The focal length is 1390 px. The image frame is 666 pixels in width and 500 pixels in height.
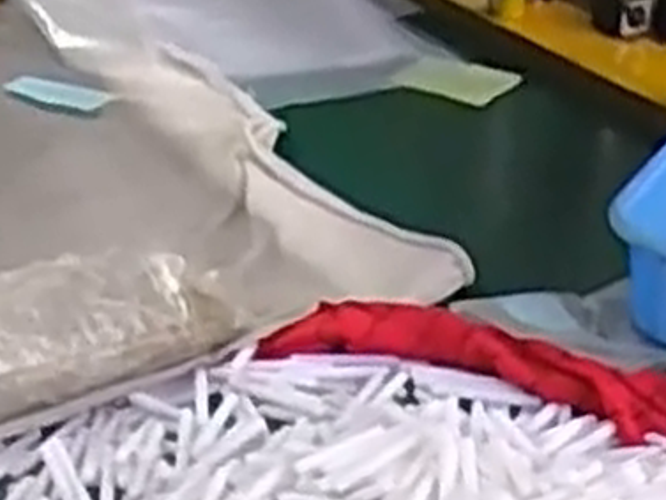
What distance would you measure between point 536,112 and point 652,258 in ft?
1.30

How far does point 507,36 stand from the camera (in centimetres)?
115.8

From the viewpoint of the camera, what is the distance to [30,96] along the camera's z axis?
1.04 m

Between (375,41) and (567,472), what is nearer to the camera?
(567,472)

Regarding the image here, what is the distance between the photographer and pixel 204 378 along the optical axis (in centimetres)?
71.9

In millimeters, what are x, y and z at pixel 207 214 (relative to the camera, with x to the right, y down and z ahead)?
(-79, -22, 890)

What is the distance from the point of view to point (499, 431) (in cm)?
66.9

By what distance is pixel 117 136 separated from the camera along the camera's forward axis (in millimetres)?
997

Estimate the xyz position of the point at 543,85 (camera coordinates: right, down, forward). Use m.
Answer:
(0.168, -0.130, 1.108)

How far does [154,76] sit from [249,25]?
146 mm

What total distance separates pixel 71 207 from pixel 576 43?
0.46 meters

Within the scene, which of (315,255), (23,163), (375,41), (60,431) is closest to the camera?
(60,431)

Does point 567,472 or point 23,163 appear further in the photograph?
point 23,163

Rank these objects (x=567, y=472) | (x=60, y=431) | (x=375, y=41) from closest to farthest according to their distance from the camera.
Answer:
(x=567, y=472), (x=60, y=431), (x=375, y=41)

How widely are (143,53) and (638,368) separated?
1.710 ft

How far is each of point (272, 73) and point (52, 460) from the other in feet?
1.75

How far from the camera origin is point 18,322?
0.71 metres

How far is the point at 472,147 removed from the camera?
112.2 cm

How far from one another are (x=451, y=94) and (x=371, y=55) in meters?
0.10

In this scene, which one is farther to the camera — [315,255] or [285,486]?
[315,255]

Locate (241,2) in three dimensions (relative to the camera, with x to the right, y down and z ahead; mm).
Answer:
(-78, -213, 1237)

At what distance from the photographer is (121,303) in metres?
0.73

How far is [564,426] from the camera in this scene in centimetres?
68.1
